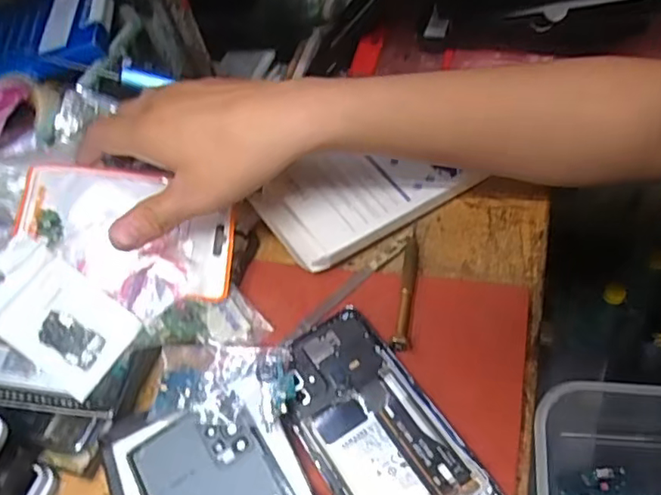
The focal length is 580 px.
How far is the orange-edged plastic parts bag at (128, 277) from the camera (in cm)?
38.4
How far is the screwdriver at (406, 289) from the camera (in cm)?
40.4
